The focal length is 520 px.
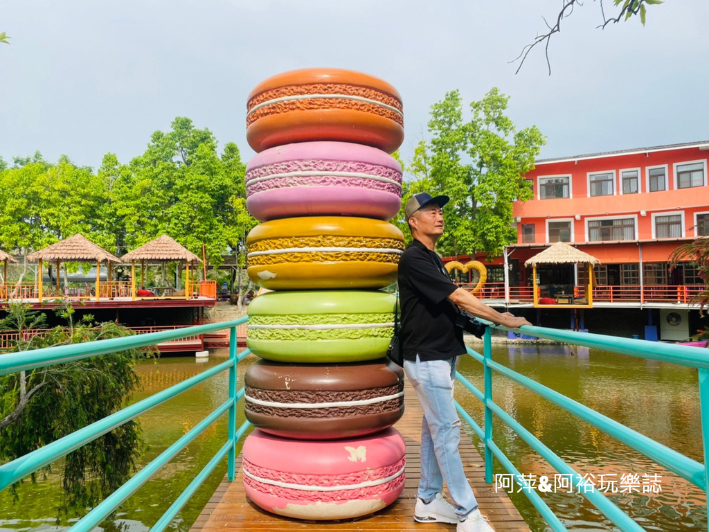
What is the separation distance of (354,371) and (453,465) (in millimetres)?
629

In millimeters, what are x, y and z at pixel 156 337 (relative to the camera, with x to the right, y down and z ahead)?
(-692, 248, 1830)

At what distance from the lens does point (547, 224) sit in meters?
24.9

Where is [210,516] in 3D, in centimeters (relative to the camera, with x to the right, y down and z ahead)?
(-70, 121, 254)

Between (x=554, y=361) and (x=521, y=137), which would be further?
(x=521, y=137)

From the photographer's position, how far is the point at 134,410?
5.33 ft

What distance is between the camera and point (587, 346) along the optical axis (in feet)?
5.49

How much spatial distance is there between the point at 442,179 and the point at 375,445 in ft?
75.5

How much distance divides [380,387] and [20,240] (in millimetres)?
29574

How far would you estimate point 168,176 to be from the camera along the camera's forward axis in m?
27.6

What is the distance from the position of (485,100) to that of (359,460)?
2476 cm

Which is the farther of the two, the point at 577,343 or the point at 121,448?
the point at 121,448

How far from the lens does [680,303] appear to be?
19.6m

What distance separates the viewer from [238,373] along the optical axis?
1451 cm

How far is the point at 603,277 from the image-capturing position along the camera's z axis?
2405 cm

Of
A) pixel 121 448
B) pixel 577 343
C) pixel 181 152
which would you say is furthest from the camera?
pixel 181 152

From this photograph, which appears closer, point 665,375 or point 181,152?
point 665,375

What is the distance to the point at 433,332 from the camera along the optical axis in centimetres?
237

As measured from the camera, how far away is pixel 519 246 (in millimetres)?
24172

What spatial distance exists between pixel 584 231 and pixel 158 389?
65.6ft

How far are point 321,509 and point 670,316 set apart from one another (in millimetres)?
22162

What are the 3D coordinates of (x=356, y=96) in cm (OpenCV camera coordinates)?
(1, -88, 271)

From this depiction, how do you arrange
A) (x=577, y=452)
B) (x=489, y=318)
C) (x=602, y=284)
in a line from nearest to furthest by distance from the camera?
(x=489, y=318) < (x=577, y=452) < (x=602, y=284)
